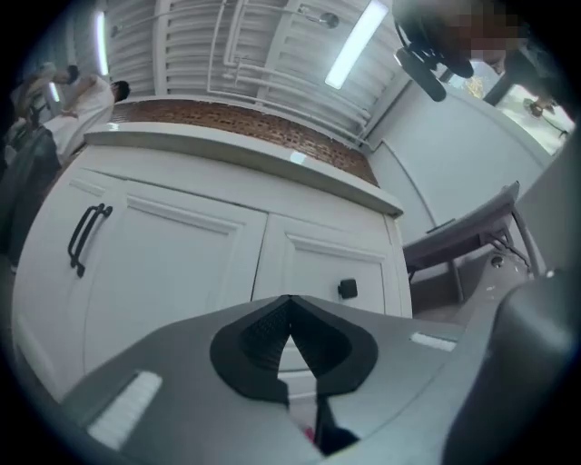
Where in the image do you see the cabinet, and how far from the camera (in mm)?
(228, 262), 168 mm

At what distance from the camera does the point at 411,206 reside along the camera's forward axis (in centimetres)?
106.5

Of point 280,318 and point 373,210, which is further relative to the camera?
point 373,210

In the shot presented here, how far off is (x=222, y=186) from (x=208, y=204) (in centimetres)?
4.4

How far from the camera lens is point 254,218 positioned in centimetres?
20.7

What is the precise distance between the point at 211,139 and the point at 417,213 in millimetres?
1536

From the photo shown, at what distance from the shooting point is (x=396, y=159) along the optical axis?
129.9 cm

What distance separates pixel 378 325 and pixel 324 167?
28.2 centimetres

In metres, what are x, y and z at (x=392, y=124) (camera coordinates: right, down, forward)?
(1.391, -1.452, 1.336)

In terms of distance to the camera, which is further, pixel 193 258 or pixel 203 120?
pixel 203 120

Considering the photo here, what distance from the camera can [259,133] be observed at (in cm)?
118.1

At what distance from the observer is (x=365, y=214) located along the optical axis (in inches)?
11.98

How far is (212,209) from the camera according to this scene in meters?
0.191

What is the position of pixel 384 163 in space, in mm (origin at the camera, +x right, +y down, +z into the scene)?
(1213, -869, 1476)

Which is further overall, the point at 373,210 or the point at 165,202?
the point at 373,210

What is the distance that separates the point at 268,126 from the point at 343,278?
5.506ft

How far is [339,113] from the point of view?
63.13 inches

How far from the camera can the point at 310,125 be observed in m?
1.655
